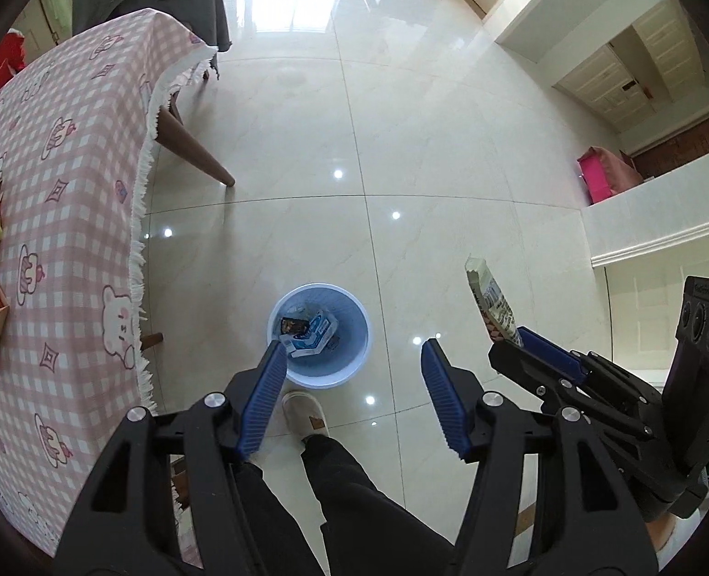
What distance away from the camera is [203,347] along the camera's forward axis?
31.24 inches

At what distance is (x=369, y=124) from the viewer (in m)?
1.05

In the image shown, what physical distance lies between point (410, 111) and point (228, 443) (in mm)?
1407

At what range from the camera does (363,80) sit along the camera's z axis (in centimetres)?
108.6

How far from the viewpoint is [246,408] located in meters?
0.08

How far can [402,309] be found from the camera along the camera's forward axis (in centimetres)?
98.3

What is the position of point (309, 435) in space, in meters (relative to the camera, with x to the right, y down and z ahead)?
(-0.140, 0.462, 0.791)

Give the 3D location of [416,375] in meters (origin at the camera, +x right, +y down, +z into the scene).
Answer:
(0.222, 0.314, 0.965)

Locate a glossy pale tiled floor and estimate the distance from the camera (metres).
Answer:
[444, 143], 1.146 metres

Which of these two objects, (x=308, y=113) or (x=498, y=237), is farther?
(x=498, y=237)

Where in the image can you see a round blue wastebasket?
(319, 378)

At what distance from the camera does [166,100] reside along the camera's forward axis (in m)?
0.39

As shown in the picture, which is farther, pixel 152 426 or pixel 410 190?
pixel 410 190

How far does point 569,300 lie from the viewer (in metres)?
1.26

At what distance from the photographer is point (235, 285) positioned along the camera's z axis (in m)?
0.84

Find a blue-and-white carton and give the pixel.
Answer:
(309, 339)

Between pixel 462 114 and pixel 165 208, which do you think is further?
pixel 462 114

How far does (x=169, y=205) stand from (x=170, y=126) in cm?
50.4

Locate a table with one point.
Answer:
(64, 184)

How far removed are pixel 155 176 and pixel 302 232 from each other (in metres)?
0.62

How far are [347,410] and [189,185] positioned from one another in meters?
0.96
